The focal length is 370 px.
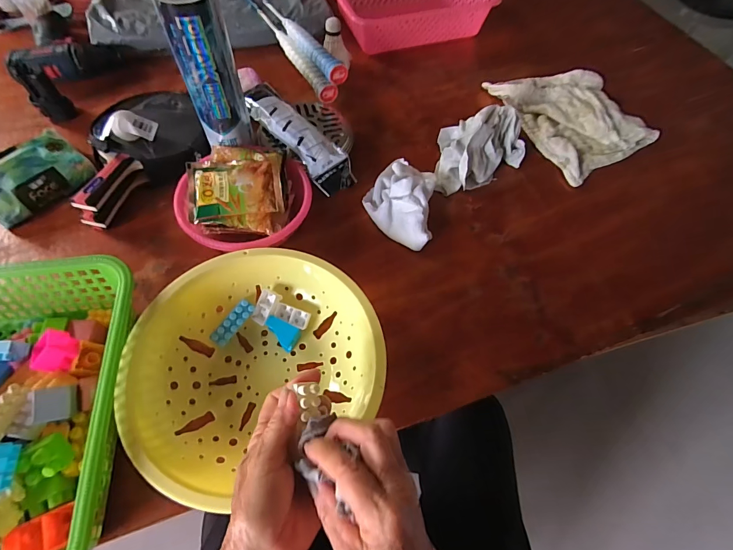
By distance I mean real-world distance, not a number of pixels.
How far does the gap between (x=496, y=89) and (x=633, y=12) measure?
0.514 meters

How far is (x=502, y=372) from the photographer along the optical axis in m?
0.434

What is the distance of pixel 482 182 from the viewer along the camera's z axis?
0.564 meters

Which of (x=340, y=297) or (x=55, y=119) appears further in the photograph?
(x=55, y=119)

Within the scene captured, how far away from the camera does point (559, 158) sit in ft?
1.951

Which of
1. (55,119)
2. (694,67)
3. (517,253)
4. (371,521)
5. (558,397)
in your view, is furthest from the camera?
(558,397)

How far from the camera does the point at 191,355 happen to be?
0.418 m

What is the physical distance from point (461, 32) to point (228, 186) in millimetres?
583

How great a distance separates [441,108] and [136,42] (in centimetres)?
55.1

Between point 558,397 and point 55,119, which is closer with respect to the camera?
point 55,119

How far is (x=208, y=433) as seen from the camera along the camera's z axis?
384mm

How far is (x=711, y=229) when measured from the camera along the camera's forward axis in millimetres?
516

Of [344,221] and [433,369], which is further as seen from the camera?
[344,221]

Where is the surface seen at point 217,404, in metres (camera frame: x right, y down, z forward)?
(-0.161, 0.141, 0.404)

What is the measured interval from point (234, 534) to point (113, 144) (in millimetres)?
508

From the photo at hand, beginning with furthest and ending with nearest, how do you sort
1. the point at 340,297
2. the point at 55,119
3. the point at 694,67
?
the point at 694,67 → the point at 55,119 → the point at 340,297

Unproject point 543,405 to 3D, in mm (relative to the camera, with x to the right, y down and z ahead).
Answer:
(450, 333, 948)

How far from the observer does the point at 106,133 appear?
50.9 centimetres

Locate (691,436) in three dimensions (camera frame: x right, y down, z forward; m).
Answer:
(0.687, 0.341, 0.787)

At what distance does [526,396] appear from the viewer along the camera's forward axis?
0.973 meters

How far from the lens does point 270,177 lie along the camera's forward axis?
0.478 metres

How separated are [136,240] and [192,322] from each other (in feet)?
0.558

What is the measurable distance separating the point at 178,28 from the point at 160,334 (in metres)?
0.326
